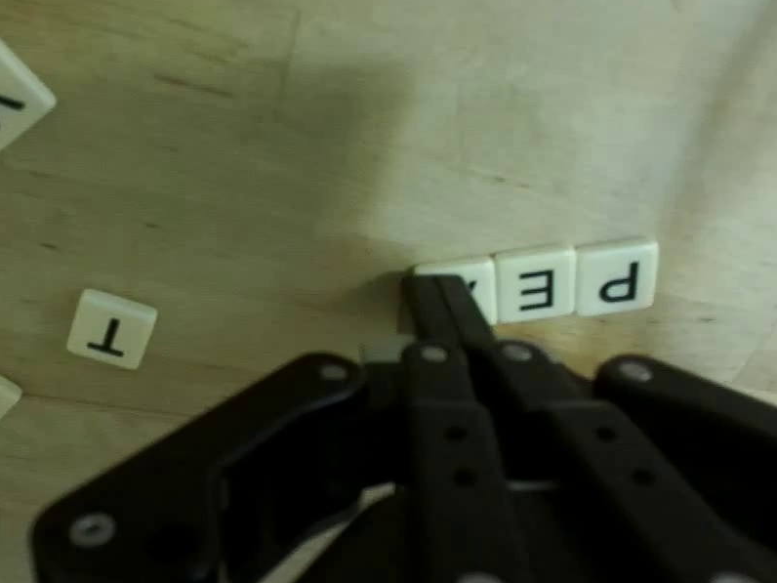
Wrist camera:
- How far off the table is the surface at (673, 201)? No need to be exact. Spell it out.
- Zero centimetres
